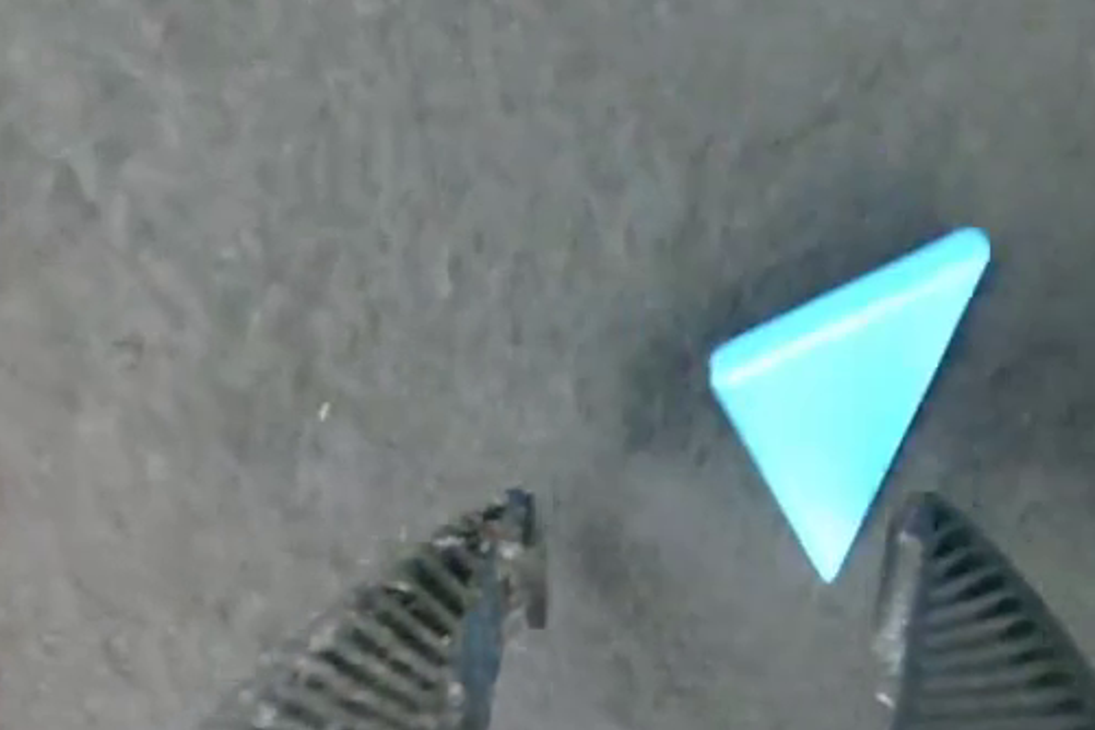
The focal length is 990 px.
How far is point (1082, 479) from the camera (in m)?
0.133
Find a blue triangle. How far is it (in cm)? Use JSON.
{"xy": [851, 392], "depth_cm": 12.0}
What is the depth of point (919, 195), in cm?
11.6
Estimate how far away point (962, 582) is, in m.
0.105
